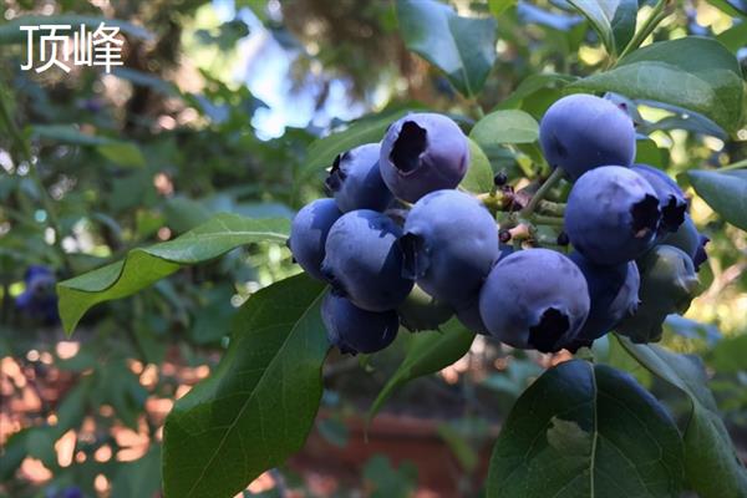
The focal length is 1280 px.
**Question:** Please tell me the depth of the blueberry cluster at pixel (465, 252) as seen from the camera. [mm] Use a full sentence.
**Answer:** Relative to the camera, the blueberry cluster at pixel (465, 252) sits at a depth of 166mm.

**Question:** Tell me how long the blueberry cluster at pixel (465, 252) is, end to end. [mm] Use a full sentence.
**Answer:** Physically, the blueberry cluster at pixel (465, 252) is about 56mm in length.

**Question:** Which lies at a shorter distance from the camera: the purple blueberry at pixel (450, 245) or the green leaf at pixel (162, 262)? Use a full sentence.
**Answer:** From the camera's viewpoint, the closer of the purple blueberry at pixel (450, 245) and the green leaf at pixel (162, 262) is the purple blueberry.

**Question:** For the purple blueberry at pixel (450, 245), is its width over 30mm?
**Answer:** No

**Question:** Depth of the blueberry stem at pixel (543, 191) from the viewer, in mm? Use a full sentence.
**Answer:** The photo places the blueberry stem at pixel (543, 191) at a depth of 186mm.

